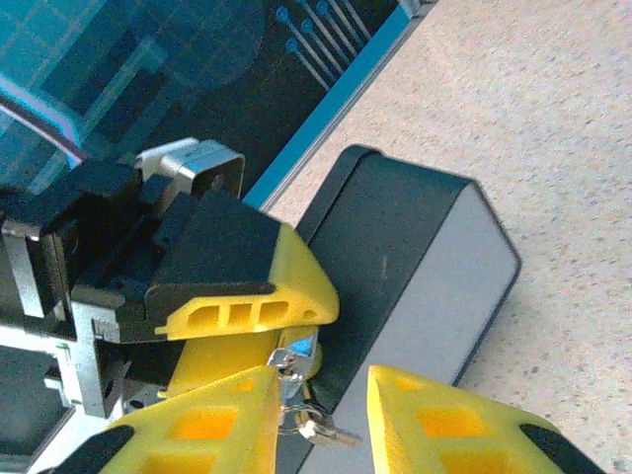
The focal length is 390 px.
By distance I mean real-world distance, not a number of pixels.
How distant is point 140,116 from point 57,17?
134 millimetres

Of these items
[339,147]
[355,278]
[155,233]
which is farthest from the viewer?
[339,147]

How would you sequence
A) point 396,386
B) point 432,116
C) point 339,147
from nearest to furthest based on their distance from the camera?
point 396,386 < point 432,116 < point 339,147

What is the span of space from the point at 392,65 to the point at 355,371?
505mm

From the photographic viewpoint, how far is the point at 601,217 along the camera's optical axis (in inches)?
11.19

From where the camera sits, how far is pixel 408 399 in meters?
0.07

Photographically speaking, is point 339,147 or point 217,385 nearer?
point 217,385

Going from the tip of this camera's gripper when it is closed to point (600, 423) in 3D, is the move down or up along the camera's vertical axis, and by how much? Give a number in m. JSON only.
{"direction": "down", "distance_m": 0.075}

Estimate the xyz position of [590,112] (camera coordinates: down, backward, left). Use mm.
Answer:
(-112, -331, -236)

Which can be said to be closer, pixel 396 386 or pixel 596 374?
pixel 396 386

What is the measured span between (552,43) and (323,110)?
345 millimetres

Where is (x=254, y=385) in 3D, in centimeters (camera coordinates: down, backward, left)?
(3.0, -7.9, 1.3)

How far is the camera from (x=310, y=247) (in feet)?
0.67

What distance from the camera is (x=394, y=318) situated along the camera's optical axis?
171 millimetres

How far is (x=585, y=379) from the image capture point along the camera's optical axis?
244mm

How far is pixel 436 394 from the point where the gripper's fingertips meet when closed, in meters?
0.03

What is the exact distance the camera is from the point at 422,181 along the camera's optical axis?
183 mm

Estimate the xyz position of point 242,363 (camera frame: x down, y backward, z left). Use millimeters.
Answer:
(50, -156, 30)

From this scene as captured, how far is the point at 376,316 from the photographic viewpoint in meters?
0.17

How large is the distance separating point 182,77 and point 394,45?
13.11 inches

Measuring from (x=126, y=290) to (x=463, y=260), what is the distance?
154 millimetres

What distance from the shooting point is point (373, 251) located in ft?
0.60

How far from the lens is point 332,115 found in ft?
2.13

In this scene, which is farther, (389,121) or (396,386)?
(389,121)

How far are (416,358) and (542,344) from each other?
13.0 centimetres

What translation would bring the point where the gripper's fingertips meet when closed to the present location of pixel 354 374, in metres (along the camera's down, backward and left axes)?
(0.022, -0.071, -0.014)

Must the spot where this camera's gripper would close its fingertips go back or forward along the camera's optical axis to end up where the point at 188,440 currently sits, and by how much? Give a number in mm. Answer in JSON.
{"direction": "back", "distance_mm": 34}
